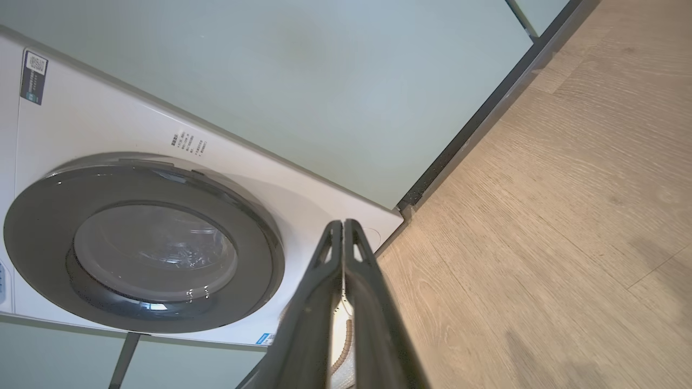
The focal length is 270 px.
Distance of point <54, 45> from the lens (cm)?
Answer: Around 28.7 centimeters.
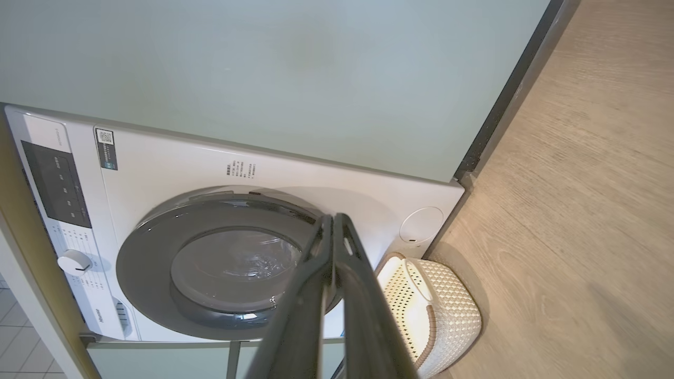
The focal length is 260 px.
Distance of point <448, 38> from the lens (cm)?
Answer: Around 38.0 centimeters.
